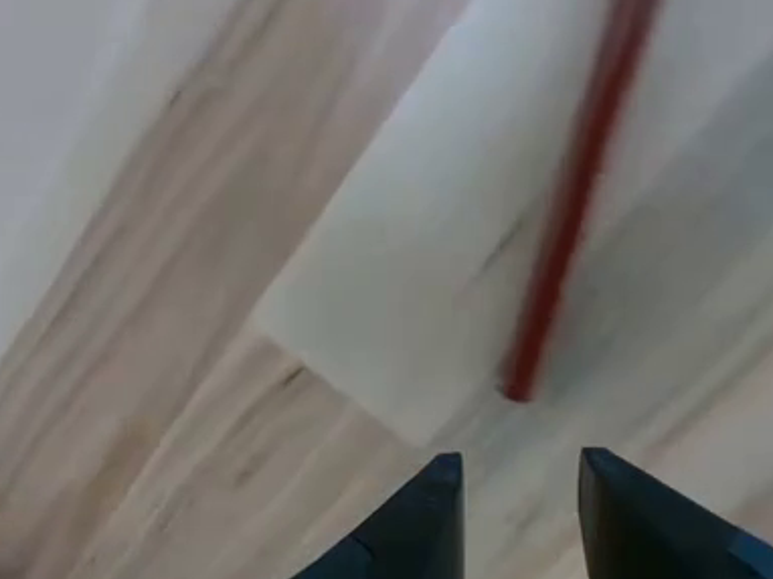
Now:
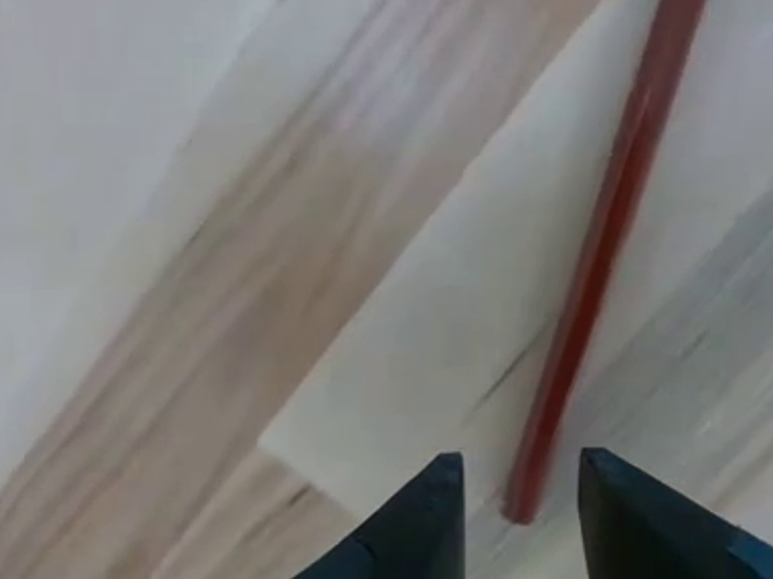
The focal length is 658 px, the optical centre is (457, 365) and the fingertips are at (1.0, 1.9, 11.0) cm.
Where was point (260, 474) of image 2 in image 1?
[251, 355]
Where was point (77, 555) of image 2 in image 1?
[76, 436]
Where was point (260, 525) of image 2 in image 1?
[254, 408]
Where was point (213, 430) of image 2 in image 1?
[201, 308]
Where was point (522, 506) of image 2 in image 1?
[522, 384]
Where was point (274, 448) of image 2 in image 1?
[264, 326]
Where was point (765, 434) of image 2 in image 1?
out of view
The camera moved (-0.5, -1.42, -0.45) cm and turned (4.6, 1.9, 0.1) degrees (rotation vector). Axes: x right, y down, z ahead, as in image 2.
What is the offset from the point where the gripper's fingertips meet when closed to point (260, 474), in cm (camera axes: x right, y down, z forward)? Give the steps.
Match in image 1: (251, 355)
Lens distortion: small
With the camera's turn undone = (251, 355) rotated by (-4.6, -1.9, -0.1) degrees = (226, 408)
Disparity in y = 408 - 474 = -66 px
Pixels from centre = 408 - 365 = 43 px
Depth = (focal length * move down - pixels from centre * move ahead) / disparity = (658 * (-1.42) - 43 * (-0.45)) / (-66) = (-934.36 - (-19.35)) / (-66) = -915.01 / (-66) = 13.9 cm
Right of the camera = (x - centre x) * depth / focal length = (260 - 457) * 13.9 / 658 = -4.2 cm
Down from the camera = (y - centre y) * depth / focal length = (474 - 365) * 13.9 / 658 = 2.3 cm
Offset = (right, down, depth) - fingertips = (-4.2, 2.3, 13.9) - (1.0, 1.9, 11.0) = (-5.2, 0.4, 2.9) cm
Between the fingers? no
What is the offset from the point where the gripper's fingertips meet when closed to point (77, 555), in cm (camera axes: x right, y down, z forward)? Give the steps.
Match in image 1: (76, 436)
Lens distortion: small
With the camera's turn undone = (76, 436) rotated by (-4.6, -1.9, -0.1) degrees = (42, 493)
Disparity in y = 493 - 555 = -62 px
Pixels from centre = 493 - 365 = 128 px
Depth = (focal length * move down - pixels from centre * move ahead) / disparity = (658 * (-1.42) - 128 * (-0.45)) / (-62) = (-934.36 - (-57.6)) / (-62) = -876.76 / (-62) = 14.1 cm
Right of the camera = (x - centre x) * depth / focal length = (77 - 457) * 14.1 / 658 = -8.1 cm
Down from the camera = (y - centre y) * depth / focal length = (555 - 365) * 14.1 / 658 = 4.1 cm
Offset = (right, down, depth) - fingertips = (-8.1, 4.1, 14.1) - (1.0, 1.9, 11.0) = (-9.1, 2.2, 3.1) cm
Between the fingers? no
